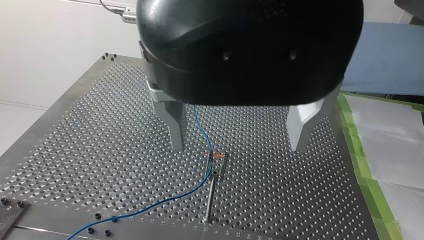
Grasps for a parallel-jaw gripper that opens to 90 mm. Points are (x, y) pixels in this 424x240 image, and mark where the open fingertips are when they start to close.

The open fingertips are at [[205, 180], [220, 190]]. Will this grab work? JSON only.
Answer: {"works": true}

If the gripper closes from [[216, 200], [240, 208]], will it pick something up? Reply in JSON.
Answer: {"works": false, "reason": "misses"}

